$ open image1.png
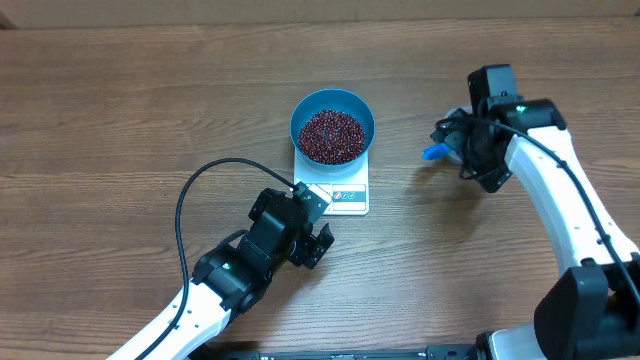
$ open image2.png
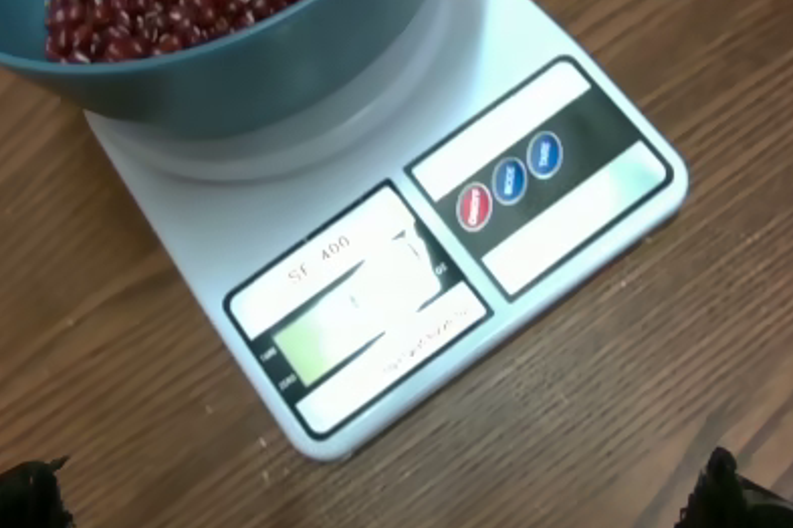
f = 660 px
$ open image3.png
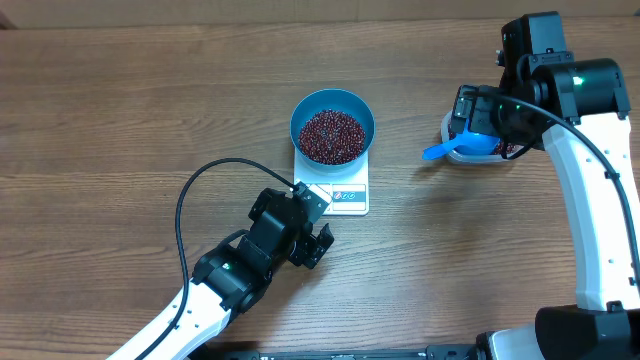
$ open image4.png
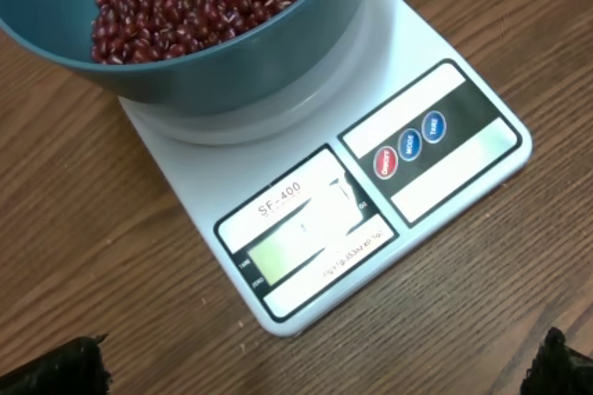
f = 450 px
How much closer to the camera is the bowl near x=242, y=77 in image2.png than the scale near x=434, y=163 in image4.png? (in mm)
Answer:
50
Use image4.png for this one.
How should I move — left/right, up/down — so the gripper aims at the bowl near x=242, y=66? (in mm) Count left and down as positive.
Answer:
28, -47
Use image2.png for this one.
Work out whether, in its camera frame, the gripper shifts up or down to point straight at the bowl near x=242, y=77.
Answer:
up
